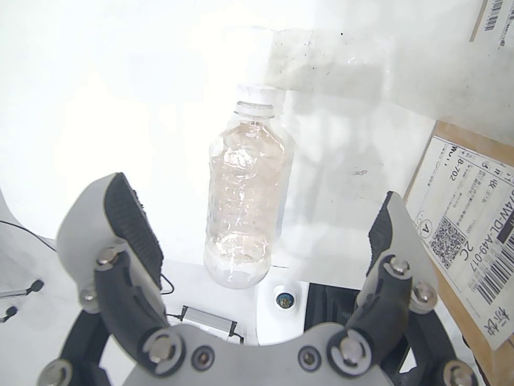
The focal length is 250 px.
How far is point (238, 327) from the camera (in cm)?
122.7
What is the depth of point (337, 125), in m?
0.221
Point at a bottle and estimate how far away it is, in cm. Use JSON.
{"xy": [248, 154], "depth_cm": 18.7}
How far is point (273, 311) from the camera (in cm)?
71.8
